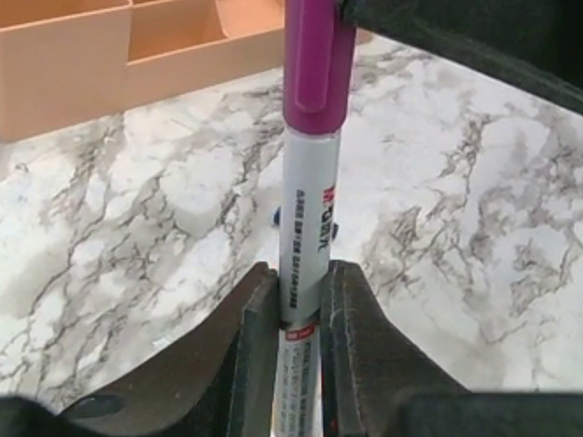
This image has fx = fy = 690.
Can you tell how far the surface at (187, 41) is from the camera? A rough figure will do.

51 centimeters or so.

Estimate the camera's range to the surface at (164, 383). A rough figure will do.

The depth is 8 centimeters.

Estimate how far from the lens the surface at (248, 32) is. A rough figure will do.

I'd say 53 centimeters.

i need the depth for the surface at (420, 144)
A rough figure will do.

The surface at (420, 144) sits about 53 centimeters away.

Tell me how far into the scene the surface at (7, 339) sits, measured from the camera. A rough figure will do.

36 centimeters, roughly.

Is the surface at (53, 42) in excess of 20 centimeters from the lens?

Yes

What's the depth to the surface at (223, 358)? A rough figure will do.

Depth: 9 centimeters.

